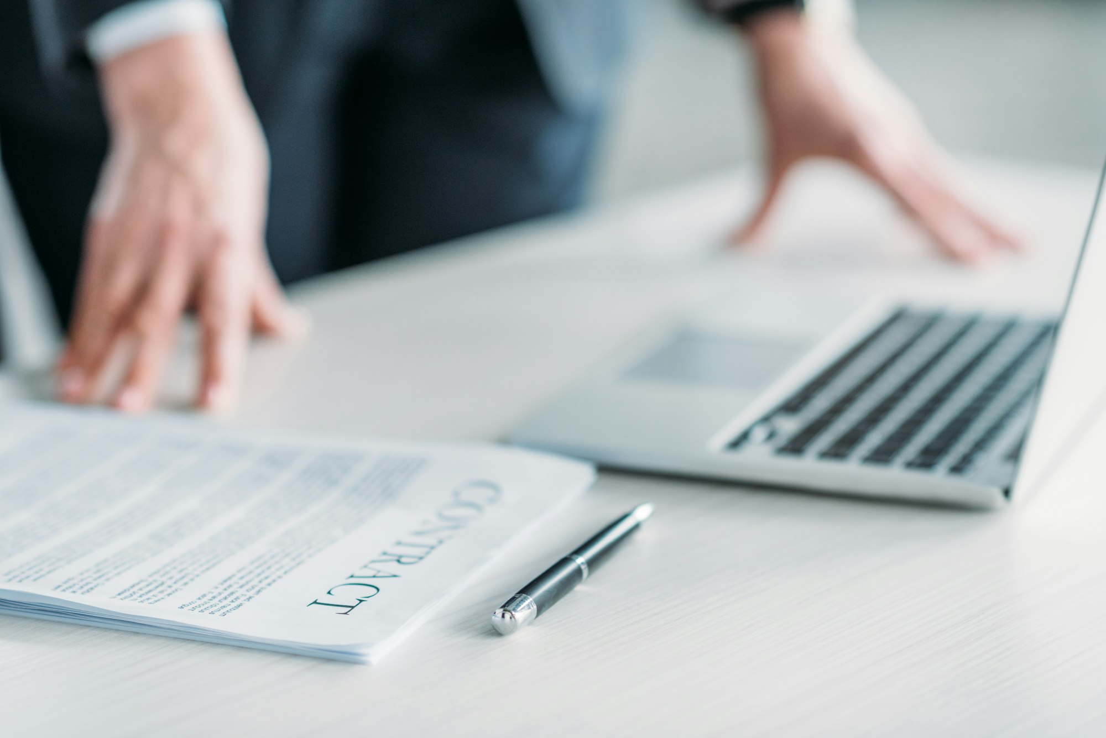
**Question:** Now find how far the laptop trackpad at (x=720, y=359) is from point (x=176, y=48). Roughly is fine. Tell me briefly.
**Answer:** Close to 35 cm.

**Question:** What's the camera depth reading for the pen? Roughly is fine. Answer in a sentence.
**Answer:** Its depth is about 68 cm.

**Question:** Estimate the true distance between the laptop keyboard at (x=912, y=393) and the pen at (x=566, y=574). Roughly is fine. Tell me briefly.
**Answer:** Around 23 cm, point to point.

**Question:** Calculate the distance from point (x=121, y=4) to point (x=862, y=460). Roughly is fine. Answer in a sentence.
**Answer:** The distance is about 50 cm.

